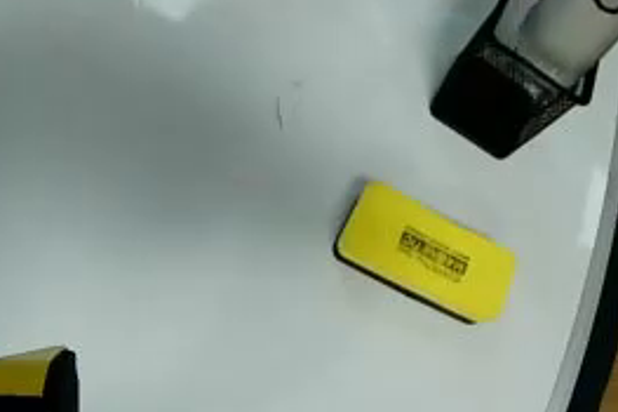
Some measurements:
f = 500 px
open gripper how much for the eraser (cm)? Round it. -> 5 cm
